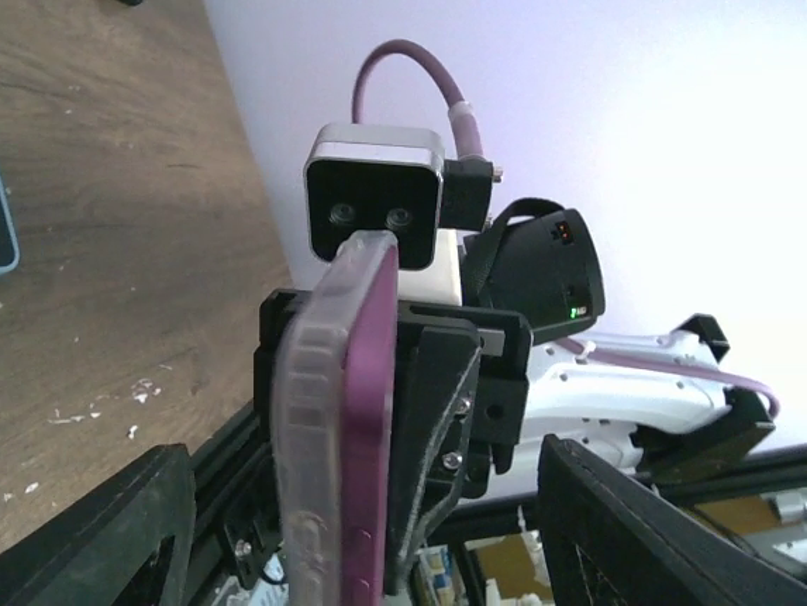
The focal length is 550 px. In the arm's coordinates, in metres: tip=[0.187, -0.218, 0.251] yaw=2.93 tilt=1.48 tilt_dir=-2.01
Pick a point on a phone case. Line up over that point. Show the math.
Phone case: pixel (307, 395)
Going straight down, the gripper lands at: (365, 473)
Offset right in the picture ≈ -0.019 m
Offset up in the picture ≈ 0.003 m
Picture right, in the arm's axes = (cos(yaw), sin(yaw)) = (cos(2.93), sin(2.93)) = (-0.978, 0.210)
Picture up, in the arm's axes = (-sin(yaw), cos(yaw)) = (-0.210, -0.978)
Move = offset right × picture right + offset up × picture up = -0.019 × (-0.978, 0.210) + 0.003 × (-0.210, -0.978) = (0.018, -0.007) m
Target = tip + move = (0.187, -0.218) + (0.018, -0.007) = (0.205, -0.225) m
Length of the move = √(0.018² + (-0.007)²) = 0.019 m
Lined up before moving (within 0.02 m)? 0.019 < 0.02, so yes
